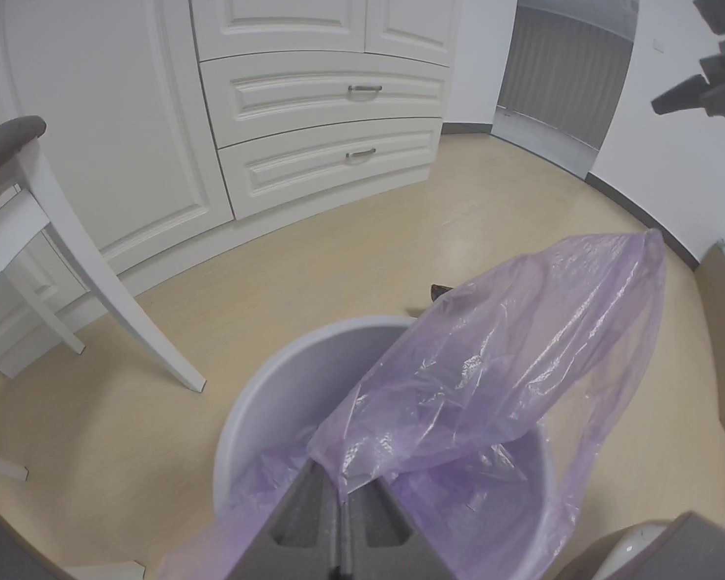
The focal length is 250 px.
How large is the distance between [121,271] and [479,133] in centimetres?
262.4

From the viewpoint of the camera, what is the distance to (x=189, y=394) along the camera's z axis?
1.178 ft

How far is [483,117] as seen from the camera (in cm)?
194.1

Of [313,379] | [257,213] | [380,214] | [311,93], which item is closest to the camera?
[313,379]

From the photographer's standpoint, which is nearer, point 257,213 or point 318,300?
point 318,300

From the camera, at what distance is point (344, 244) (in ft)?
2.227

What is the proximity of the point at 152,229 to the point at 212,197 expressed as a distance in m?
0.154

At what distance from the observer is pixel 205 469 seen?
0.919 ft

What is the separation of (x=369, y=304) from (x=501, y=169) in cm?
134.7

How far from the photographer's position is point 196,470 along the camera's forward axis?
277mm

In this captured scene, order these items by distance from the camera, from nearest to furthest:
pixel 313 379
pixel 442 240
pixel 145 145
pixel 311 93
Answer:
pixel 313 379 → pixel 145 145 → pixel 311 93 → pixel 442 240

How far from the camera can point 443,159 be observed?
1.278 meters

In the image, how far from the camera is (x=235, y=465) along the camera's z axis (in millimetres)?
123

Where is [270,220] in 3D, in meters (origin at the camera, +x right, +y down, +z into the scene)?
(-0.252, -0.197, 0.673)

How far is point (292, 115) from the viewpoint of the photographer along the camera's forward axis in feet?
1.693

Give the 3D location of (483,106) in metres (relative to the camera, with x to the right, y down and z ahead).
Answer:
(1.057, -1.591, 1.853)

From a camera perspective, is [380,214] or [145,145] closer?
[145,145]

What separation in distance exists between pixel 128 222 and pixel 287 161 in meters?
0.392

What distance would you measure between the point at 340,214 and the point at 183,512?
808 mm

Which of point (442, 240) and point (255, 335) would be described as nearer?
point (255, 335)

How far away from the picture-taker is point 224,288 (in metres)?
0.538

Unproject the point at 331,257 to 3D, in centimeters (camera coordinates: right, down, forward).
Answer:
(-7.7, -8.3, 63.7)

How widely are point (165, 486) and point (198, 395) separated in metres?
0.163
